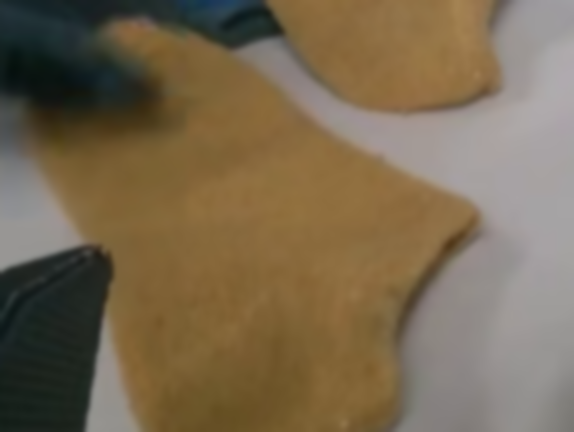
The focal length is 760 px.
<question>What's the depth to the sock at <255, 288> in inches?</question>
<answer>6.7</answer>
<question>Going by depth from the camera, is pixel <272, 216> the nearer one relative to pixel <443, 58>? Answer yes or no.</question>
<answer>yes</answer>
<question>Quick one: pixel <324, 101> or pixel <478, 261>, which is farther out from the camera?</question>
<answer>pixel <324, 101></answer>
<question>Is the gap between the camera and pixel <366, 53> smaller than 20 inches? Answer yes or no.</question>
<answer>yes</answer>
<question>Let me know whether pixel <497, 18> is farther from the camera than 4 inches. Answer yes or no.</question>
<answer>yes</answer>
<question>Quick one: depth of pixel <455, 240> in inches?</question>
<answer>7.3</answer>
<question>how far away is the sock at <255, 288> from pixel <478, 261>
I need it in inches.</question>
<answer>2.2</answer>
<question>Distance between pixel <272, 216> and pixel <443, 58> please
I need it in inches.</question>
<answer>3.3</answer>
